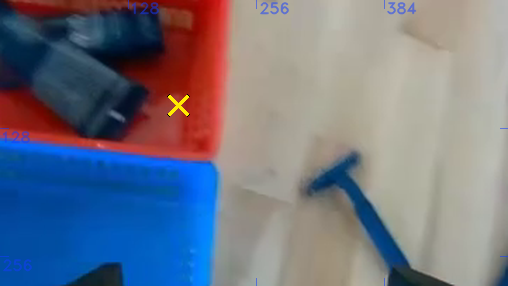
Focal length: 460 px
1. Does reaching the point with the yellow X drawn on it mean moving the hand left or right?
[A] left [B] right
A
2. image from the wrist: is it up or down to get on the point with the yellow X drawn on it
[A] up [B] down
A
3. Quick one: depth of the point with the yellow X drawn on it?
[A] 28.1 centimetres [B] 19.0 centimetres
A
